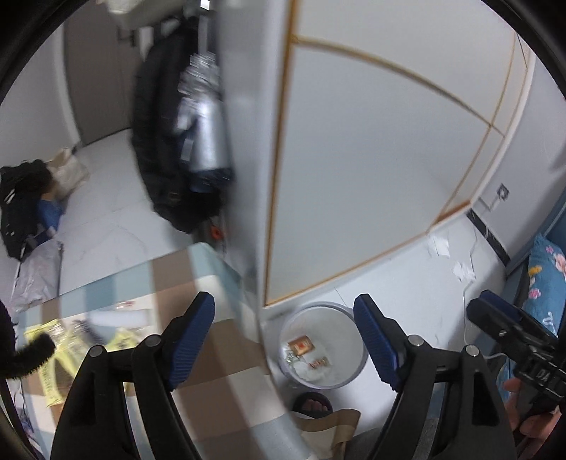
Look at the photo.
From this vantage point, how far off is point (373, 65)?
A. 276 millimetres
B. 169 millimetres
B
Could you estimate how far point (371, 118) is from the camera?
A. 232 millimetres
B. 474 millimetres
A
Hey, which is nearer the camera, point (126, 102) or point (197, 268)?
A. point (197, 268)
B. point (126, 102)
A
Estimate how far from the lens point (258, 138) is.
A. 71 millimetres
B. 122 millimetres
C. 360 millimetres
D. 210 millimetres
D
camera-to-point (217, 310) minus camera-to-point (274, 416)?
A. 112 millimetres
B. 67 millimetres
B
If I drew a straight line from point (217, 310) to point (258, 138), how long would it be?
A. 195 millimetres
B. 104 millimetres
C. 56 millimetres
A
